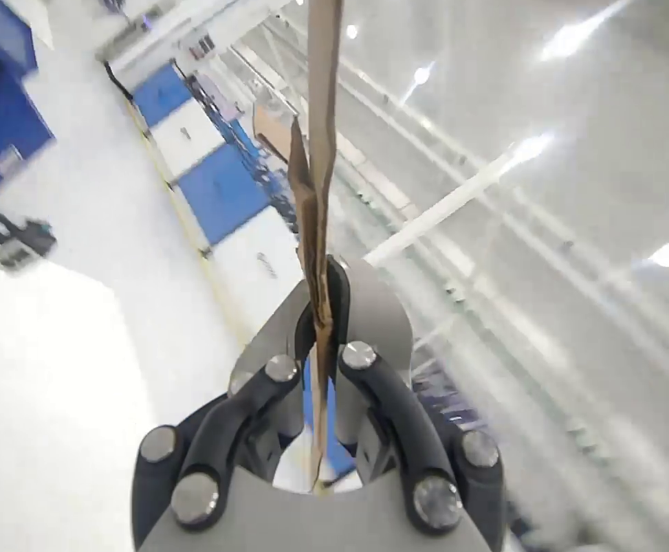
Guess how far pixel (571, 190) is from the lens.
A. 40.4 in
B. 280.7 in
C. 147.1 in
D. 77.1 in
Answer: C. 147.1 in
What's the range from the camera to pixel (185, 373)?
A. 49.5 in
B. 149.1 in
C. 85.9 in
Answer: C. 85.9 in
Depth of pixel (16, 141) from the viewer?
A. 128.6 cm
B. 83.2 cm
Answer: B. 83.2 cm
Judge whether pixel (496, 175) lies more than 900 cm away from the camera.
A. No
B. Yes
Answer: A. No
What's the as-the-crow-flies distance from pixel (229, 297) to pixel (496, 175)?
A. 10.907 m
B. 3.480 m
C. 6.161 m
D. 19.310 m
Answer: B. 3.480 m
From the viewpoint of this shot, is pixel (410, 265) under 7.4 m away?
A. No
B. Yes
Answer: B. Yes
